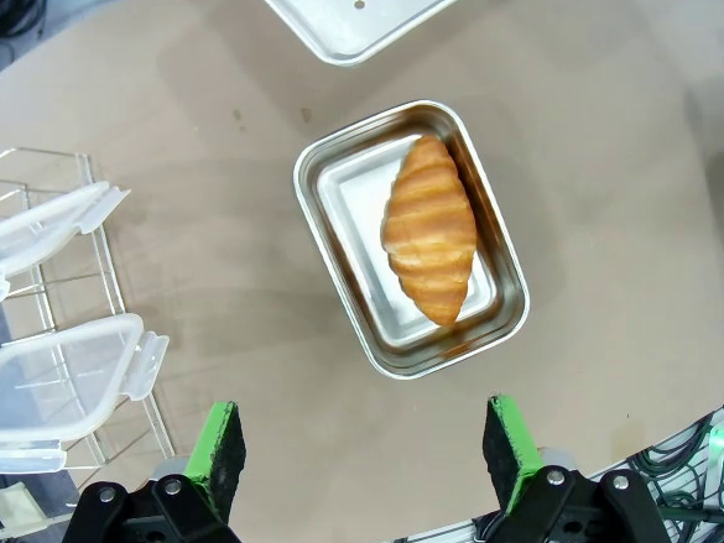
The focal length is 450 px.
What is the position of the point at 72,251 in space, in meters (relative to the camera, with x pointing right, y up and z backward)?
(-0.275, 0.020, -0.365)

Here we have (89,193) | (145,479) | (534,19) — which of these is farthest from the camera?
(145,479)

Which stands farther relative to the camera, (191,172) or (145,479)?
(145,479)

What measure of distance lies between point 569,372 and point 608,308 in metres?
0.069

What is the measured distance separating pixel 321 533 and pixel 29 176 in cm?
46.8

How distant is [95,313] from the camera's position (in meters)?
0.371

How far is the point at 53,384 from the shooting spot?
0.933 ft

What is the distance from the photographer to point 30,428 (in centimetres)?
22.0

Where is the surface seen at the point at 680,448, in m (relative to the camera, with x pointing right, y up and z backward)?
(0.497, -0.270, -0.533)

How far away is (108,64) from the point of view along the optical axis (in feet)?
1.137

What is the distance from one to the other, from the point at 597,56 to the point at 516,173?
0.492 ft

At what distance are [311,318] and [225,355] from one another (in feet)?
0.275

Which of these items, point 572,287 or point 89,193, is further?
point 572,287

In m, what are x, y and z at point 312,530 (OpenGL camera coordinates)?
(-0.048, -0.258, -0.395)

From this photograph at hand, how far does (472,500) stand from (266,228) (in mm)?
321

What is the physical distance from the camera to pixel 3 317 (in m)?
1.244

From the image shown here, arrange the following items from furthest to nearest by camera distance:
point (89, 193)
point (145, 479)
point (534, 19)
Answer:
point (145, 479) > point (534, 19) > point (89, 193)

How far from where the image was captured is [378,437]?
0.383 meters

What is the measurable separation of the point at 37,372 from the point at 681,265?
0.601 m

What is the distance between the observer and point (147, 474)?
15.27 inches

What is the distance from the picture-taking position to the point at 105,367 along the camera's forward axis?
278mm

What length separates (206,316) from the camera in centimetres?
37.2

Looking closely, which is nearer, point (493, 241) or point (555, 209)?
point (493, 241)
